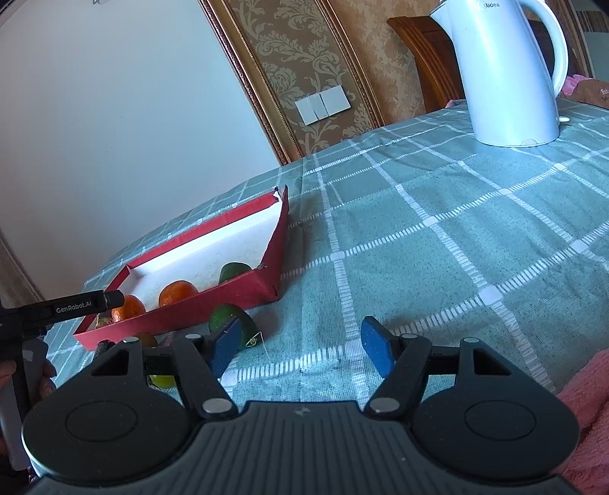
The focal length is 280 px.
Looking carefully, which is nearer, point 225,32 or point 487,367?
point 487,367

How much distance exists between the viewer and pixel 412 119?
61.1 cm

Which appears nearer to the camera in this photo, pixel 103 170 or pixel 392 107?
pixel 103 170

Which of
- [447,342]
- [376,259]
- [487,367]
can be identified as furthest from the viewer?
[376,259]

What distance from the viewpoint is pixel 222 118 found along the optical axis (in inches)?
33.29

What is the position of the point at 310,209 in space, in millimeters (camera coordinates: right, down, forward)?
(11, -58, 373)

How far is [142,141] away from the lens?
0.821 meters

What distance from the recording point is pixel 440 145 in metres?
0.388

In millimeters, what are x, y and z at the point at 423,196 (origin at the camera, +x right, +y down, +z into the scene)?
(130, -62, 281)

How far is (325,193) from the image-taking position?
402 mm

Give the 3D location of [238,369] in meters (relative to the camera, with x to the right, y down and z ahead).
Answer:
(-0.045, 0.081, 0.185)

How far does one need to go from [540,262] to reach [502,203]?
87 mm

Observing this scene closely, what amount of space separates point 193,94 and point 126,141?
288mm

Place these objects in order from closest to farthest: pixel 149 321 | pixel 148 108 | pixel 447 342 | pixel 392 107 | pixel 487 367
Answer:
1. pixel 487 367
2. pixel 447 342
3. pixel 149 321
4. pixel 148 108
5. pixel 392 107

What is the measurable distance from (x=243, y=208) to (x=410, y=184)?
0.228 m

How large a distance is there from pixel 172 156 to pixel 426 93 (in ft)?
3.203

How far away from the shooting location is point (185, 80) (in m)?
0.762

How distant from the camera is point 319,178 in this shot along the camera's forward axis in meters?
0.472

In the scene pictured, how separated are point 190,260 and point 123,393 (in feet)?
1.214

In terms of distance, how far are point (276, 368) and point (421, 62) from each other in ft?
3.639

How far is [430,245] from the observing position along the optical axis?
0.693 ft

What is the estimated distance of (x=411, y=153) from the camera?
0.407 meters

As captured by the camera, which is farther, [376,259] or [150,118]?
[150,118]
